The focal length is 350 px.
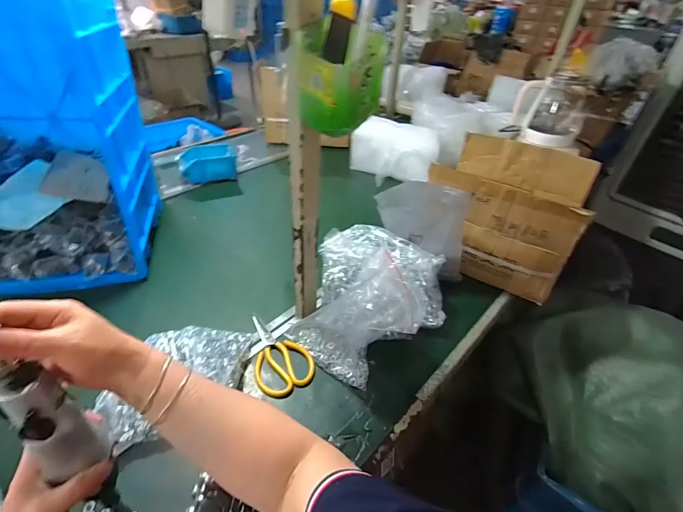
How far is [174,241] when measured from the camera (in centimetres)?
88.0

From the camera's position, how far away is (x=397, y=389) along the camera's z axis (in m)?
0.63

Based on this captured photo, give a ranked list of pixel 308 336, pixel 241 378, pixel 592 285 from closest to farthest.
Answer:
pixel 241 378
pixel 308 336
pixel 592 285

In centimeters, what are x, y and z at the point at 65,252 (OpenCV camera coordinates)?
(-59.3, -0.8, 75.5)

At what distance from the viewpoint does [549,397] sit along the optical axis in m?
0.96

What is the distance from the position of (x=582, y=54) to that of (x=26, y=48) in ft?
5.46

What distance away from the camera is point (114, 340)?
0.32 meters

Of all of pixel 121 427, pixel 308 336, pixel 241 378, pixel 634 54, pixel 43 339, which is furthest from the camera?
pixel 634 54

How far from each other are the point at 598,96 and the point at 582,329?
78.7 centimetres

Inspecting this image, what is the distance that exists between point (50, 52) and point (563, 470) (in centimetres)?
159.4

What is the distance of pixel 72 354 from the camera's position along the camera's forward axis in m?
0.29

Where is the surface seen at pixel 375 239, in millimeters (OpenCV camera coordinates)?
(76, -37, 793)

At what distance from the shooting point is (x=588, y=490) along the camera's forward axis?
2.912 feet

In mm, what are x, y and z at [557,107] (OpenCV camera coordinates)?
(649, -447, 1056)

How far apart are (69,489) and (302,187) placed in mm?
420

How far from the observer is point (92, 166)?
31.34 inches

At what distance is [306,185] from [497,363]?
92.9cm

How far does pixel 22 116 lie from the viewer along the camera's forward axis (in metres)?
0.81

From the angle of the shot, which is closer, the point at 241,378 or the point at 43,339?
the point at 43,339

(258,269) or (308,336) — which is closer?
(308,336)

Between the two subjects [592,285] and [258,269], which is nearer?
[258,269]

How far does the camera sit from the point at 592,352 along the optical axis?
0.90 metres

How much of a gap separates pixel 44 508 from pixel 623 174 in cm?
195.4
